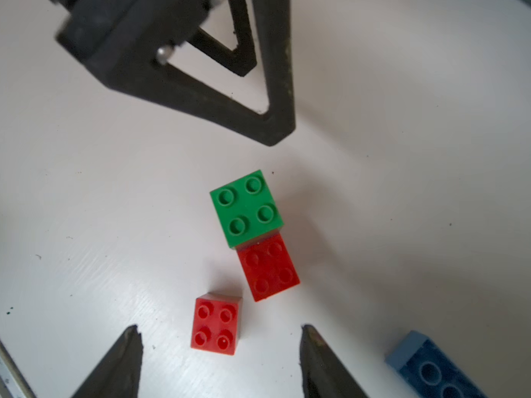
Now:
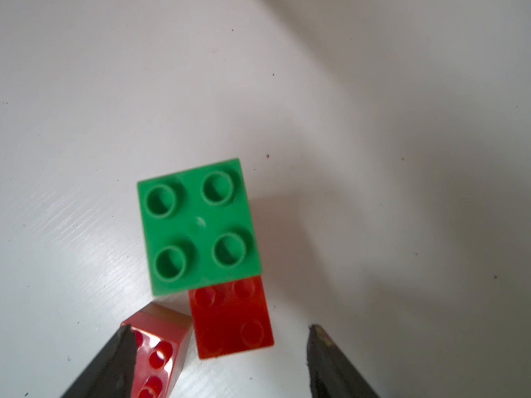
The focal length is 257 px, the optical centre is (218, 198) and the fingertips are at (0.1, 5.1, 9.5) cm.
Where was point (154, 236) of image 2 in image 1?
[225, 215]
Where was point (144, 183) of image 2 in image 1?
[214, 191]
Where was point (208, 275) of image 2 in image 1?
[257, 229]
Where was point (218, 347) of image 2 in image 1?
[265, 288]
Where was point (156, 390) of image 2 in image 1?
[229, 337]
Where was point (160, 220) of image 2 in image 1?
[226, 207]
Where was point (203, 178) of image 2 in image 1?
[245, 181]
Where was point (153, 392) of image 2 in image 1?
[227, 338]
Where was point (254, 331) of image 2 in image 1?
[285, 274]
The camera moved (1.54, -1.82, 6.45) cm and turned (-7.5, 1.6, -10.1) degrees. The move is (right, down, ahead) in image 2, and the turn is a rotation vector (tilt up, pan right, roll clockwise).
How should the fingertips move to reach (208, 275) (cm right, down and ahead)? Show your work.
Same point in image 1: (257, 229)
Lens distortion: small
Corrected for the turn = (257, 229) rotated by (7.5, -1.6, 10.1) degrees = (246, 201)
Shift in y = 201 − 275 = -74 px
Pixels from centre = 201 − 198 = 3 px
Depth = (focal length × move down − pixels from centre × move ahead) / shift = (257 × (-1.82) − 3 × 6.45) / (-74) = (-467.74 − 19.35) / (-74) = -487.09 / (-74) = 6.6 cm
Right of the camera ≈ -0.2 cm
Down from the camera ≈ 1.8 cm
Offset = (right, down, depth) − fingertips = (-0.2, 1.8, 6.6) − (0.1, 5.1, 9.5) = (-0.3, -3.3, -2.9) cm
Between the fingers? no
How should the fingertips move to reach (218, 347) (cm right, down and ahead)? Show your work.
Same point in image 1: (265, 288)
Lens distortion: small
Corrected for the turn = (265, 288) rotated by (7.5, -1.6, 10.1) degrees = (243, 257)
Shift in y = 257 − 347 = -90 px
Pixels from centre = 257 − 198 = 59 px
Depth = (focal length × move down − pixels from centre × move ahead) / shift = (257 × (-1.82) − 59 × 6.45) / (-90) = (-467.74 − 380.55) / (-90) = -848.29 / (-90) = 9.4 cm
Right of the camera ≈ 0.0 cm
Down from the camera ≈ 5.1 cm
Offset = (right, down, depth) − fingertips = (0.0, 5.1, 9.4) − (0.1, 5.1, 9.5) = (-0.1, 0.0, -0.1) cm
Between the fingers? yes
